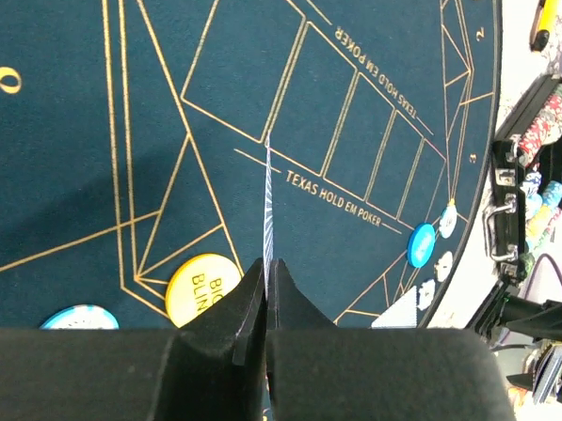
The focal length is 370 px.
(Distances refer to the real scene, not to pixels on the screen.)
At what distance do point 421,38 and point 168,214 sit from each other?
27.9 centimetres

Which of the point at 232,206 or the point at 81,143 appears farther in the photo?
the point at 232,206

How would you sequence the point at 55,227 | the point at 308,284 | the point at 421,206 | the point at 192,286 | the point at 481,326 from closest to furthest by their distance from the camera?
the point at 55,227 → the point at 192,286 → the point at 308,284 → the point at 421,206 → the point at 481,326

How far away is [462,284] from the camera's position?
1.780ft

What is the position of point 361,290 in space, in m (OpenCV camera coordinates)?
(0.078, 0.077, 0.351)

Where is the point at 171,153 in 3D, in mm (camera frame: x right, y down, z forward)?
(-59, -30, 200)

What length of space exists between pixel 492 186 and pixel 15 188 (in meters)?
0.57

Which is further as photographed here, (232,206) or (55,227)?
(232,206)

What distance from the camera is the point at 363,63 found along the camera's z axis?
0.29 metres

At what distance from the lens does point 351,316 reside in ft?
1.14

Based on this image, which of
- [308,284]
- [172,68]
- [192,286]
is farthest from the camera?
[308,284]

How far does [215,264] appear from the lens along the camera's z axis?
228mm

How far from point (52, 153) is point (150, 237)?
0.06m

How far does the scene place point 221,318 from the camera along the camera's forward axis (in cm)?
8.5

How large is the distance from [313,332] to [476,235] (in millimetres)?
583

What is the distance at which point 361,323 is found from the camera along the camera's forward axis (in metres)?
0.36

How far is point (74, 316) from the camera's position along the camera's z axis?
0.590 feet

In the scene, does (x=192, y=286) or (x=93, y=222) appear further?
(x=192, y=286)

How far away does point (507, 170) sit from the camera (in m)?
0.50

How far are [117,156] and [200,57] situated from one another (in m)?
0.07

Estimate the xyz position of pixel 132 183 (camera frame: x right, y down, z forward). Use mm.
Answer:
(-76, -14, 189)

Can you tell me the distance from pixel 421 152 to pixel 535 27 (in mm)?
340

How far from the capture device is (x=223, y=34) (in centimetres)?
20.6
